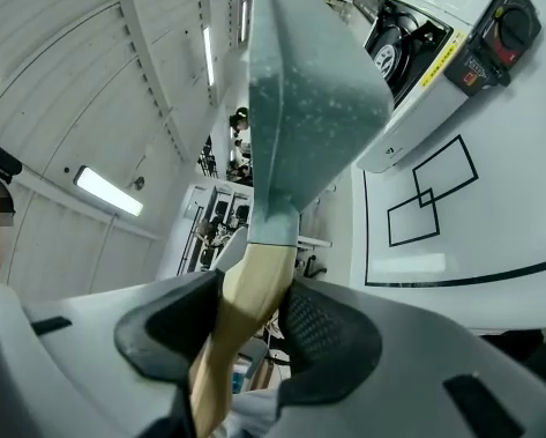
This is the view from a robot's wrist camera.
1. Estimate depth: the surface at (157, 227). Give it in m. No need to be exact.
3.4 m
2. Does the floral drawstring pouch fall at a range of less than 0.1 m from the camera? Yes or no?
Not in frame
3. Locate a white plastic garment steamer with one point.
No white plastic garment steamer in this image
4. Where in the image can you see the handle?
(245, 307)
